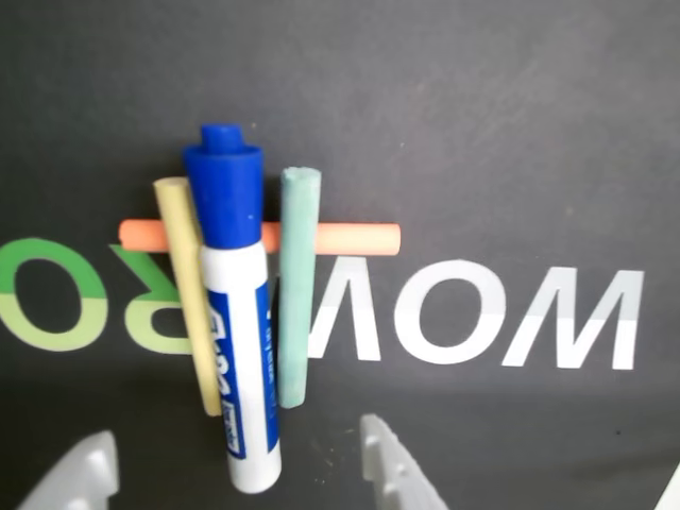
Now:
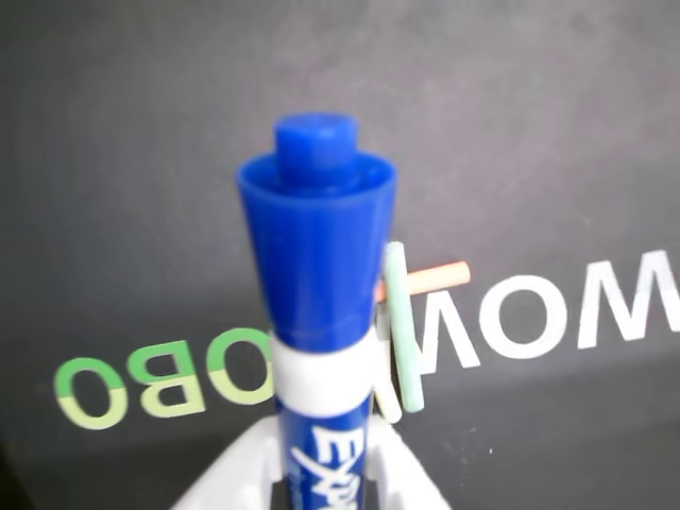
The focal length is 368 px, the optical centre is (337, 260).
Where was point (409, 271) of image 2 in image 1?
[324, 220]
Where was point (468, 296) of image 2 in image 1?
[390, 272]
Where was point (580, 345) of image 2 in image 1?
[505, 362]
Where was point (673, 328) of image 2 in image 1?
[614, 366]
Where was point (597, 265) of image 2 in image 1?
[561, 269]
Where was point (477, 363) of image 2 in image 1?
[377, 358]
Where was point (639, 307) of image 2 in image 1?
[587, 332]
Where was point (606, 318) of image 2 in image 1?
[547, 336]
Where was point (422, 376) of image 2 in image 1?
[309, 360]
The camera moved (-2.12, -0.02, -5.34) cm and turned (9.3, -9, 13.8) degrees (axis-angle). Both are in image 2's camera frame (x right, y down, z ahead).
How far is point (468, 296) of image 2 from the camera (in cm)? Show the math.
In image 1: (390, 272)
Lens distortion: small
Without the rotation = (390, 272) rotated by (-9.3, 9, -13.8) degrees = (461, 313)
Shift in y = 313 - 296 = 17 px
Pixels from centre = 313 - 260 = 53 px
Depth = (focal length * move down - pixels from centre * move ahead) / shift = (368 * (-0.02) - 53 * (-5.34)) / 17 = (-7.36 - (-283.02)) / 17 = 275.66 / 17 = 16.2 cm
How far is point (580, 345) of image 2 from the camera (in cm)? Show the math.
In image 1: (505, 362)
Lens distortion: small
Without the rotation = (505, 362) rotated by (-9.3, 9, -13.8) degrees = (624, 385)
Shift in x = 624 - 580 = 44 px
Pixels from centre = 624 - 337 = 287 px
Depth = (focal length * move right - pixels from centre * move ahead) / shift = (368 * (-2.12) - 287 * (-5.34)) / 44 = (-780.16 - (-1532.58)) / 44 = 752.42 / 44 = 17.1 cm
